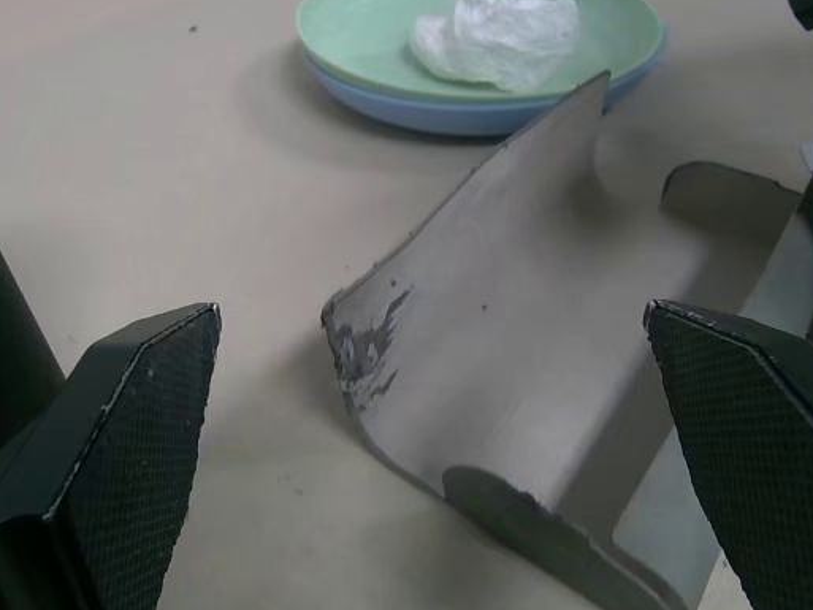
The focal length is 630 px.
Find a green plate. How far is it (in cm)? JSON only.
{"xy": [355, 21], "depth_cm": 36.5}
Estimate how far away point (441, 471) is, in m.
0.16
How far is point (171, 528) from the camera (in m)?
0.08
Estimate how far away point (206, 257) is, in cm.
23.5
